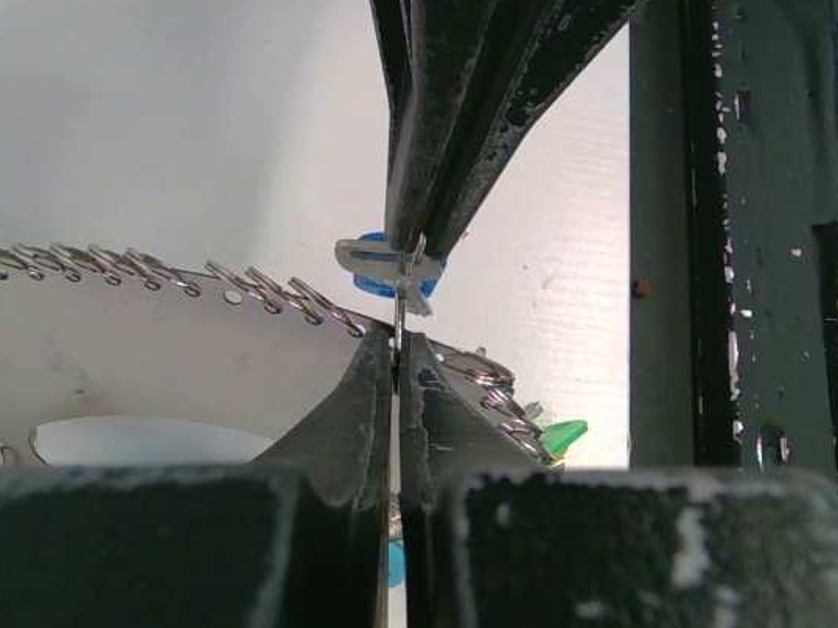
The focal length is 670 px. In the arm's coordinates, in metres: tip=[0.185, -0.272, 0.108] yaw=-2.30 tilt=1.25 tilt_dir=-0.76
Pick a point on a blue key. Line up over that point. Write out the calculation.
Blue key: pixel (378, 261)
Spot straight below the gripper: (377, 416)
Error right in the image ≈ -0.005 m
Error up in the image ≈ 0.017 m
Image right, in the arm's axes = (cos(yaw), sin(yaw)) = (cos(-2.30), sin(-2.30)) = (-0.666, -0.746)
Image up, in the arm's axes = (-sin(yaw), cos(yaw)) = (0.746, -0.666)
Move = error right × image right + error up × image up = -0.005 × (-0.666, -0.746) + 0.017 × (0.746, -0.666) = (0.016, -0.008) m
Goal = tip + move = (0.185, -0.272) + (0.016, -0.008) = (0.201, -0.280) m
Length of the move = √(0.016² + (-0.008)²) = 0.018 m
Already lined up (within 0.02 m)? 0.018 < 0.02, so yes
